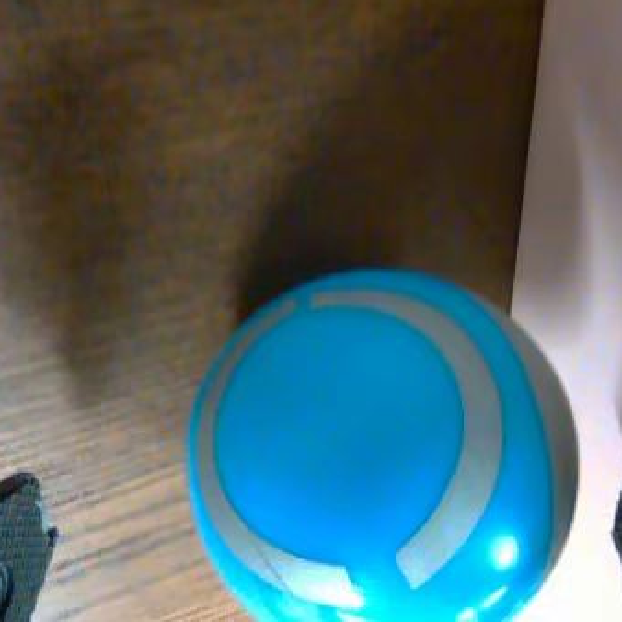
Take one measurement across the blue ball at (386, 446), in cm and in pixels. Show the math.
Physical size ≈ 5.3 cm
Edge pixels: (188, 446), (575, 446)
Size in pixels = 575 − 188 = 387 px
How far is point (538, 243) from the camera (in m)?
0.121
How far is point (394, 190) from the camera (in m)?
0.114
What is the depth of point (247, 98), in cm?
9.8
